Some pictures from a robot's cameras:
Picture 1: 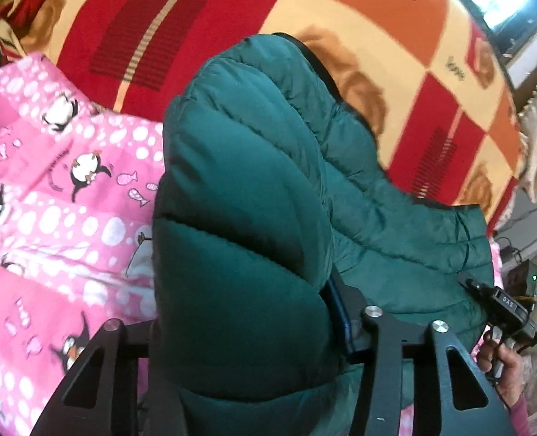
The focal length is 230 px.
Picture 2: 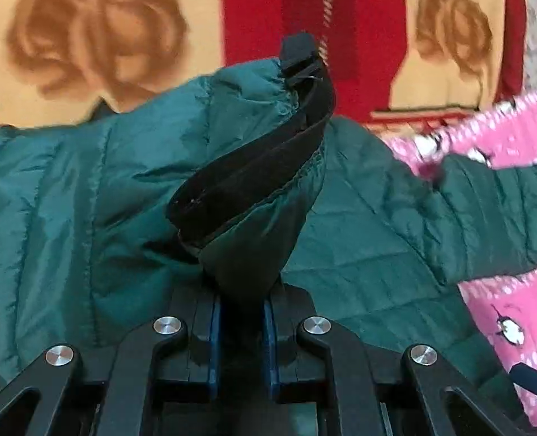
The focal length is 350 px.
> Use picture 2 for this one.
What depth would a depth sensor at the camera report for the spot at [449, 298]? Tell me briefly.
Looks like 11.3 inches.
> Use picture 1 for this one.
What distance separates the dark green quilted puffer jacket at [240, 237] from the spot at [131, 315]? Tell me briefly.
Around 4.5 inches, point to point.
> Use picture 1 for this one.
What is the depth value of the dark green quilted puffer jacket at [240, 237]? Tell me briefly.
The dark green quilted puffer jacket at [240, 237] sits about 2.9 inches away.
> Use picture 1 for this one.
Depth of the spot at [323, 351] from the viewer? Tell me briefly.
Depth: 3.0 inches.
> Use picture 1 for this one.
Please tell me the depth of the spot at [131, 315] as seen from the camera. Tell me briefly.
5.0 inches, roughly.
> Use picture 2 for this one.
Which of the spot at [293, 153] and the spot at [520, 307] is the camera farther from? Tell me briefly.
I'd go with the spot at [520, 307].
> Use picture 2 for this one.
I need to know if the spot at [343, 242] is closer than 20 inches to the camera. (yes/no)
Yes.
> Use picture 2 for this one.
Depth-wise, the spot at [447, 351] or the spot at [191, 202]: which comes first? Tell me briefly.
The spot at [191, 202], by the look of it.
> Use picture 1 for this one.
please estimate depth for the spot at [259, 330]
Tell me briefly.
Estimated at 2.5 inches.
